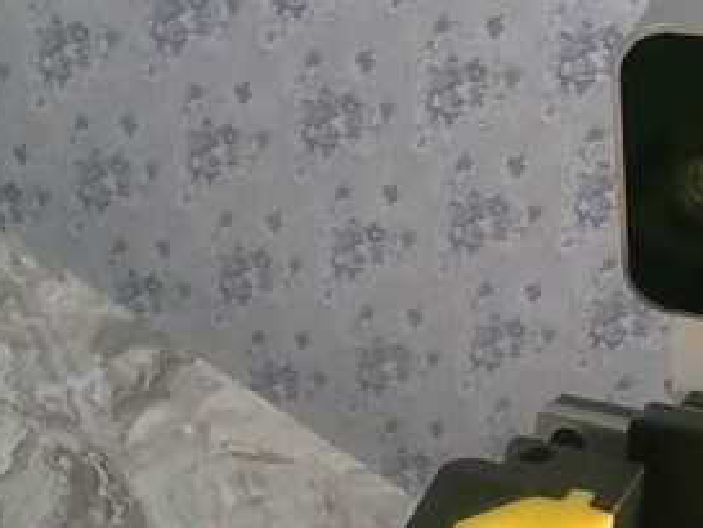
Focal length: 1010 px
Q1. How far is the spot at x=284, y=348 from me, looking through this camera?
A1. The camera is 75.4 cm from the spot at x=284, y=348.

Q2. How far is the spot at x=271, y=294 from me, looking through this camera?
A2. The camera is 74.3 cm from the spot at x=271, y=294.

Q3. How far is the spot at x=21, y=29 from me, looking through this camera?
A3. The camera is 73.9 cm from the spot at x=21, y=29.

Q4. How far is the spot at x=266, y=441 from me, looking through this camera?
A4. The camera is 64.8 cm from the spot at x=266, y=441.

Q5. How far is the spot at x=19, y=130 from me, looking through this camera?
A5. The camera is 76.4 cm from the spot at x=19, y=130.

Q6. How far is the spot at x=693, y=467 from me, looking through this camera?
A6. The camera is 13.7 cm from the spot at x=693, y=467.

